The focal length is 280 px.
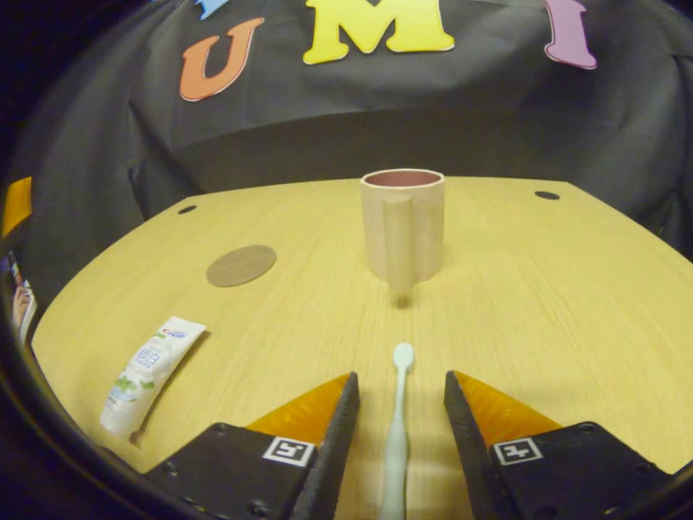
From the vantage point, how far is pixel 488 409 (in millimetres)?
92

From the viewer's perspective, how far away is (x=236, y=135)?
62.0 centimetres

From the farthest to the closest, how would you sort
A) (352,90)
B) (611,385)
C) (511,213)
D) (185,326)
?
(352,90), (511,213), (185,326), (611,385)

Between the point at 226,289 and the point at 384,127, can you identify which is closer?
the point at 226,289

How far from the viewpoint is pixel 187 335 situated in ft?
0.666

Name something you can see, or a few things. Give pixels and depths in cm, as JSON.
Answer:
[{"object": "pale toothbrush", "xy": [396, 445], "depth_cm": 11.6}, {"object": "cup", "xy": [401, 224], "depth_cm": 18.4}, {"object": "coaster", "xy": [242, 264], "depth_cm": 32.7}]

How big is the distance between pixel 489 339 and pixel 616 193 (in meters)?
0.727

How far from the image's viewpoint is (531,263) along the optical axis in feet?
0.814

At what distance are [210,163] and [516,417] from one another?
2.847 ft

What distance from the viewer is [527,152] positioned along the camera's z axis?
0.498 meters

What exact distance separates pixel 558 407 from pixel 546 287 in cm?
14.3

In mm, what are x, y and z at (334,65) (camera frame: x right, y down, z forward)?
(-64, -513, 486)

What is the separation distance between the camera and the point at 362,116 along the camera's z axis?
546mm

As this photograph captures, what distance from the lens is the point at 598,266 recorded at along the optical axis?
218 mm

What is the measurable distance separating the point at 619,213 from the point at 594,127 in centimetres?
28.6

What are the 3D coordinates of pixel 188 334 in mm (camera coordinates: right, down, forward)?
(-145, 72, 204)

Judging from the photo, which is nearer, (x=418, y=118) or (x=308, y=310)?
(x=308, y=310)

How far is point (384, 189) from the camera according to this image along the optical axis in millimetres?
202
